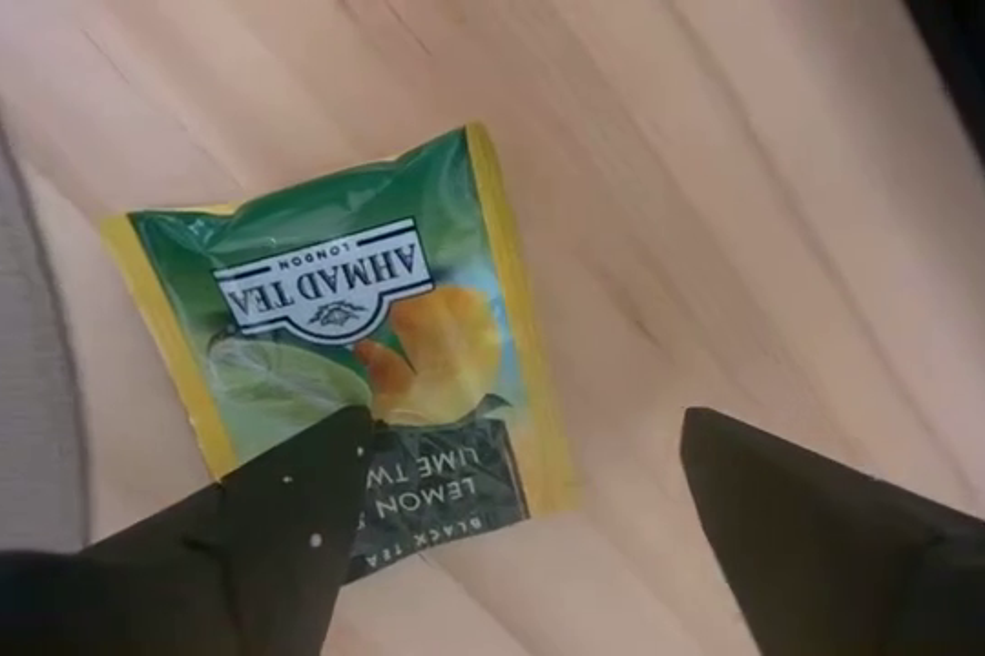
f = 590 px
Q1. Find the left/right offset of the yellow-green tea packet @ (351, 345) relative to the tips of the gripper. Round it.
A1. 3 cm left.

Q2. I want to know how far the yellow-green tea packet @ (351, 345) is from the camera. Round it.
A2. 10 cm.

